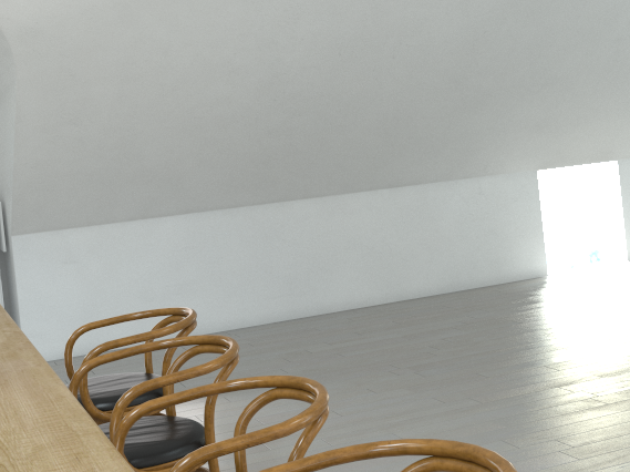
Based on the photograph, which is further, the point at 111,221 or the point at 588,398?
the point at 111,221

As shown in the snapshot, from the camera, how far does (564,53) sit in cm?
709

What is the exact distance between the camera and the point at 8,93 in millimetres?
5943

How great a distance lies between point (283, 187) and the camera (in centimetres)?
739

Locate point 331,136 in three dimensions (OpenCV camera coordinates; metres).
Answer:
(0.12, -0.71, 7.02)

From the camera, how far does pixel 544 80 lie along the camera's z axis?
730 centimetres

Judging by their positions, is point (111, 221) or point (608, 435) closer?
point (608, 435)

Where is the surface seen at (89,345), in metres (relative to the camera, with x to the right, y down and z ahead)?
(-1.62, 0.78, 7.03)

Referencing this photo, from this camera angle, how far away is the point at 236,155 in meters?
6.84

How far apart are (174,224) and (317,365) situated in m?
1.83

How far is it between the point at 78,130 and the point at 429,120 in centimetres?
263

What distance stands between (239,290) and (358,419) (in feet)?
9.27

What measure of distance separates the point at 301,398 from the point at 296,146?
4551 millimetres

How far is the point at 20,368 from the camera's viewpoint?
106 inches

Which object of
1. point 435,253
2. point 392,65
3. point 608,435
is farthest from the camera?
point 435,253

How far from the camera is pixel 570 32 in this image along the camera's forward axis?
689 cm

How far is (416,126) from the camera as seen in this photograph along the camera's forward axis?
7.28m

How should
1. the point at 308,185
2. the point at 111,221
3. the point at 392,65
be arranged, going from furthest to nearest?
the point at 308,185, the point at 111,221, the point at 392,65

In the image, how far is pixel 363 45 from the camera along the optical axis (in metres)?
6.26

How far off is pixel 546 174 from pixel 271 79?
53.5ft

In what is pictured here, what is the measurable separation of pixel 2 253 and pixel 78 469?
6036 mm

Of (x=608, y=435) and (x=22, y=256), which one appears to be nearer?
(x=608, y=435)

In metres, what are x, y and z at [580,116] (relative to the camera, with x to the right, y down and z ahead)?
(2.12, -0.96, 7.93)
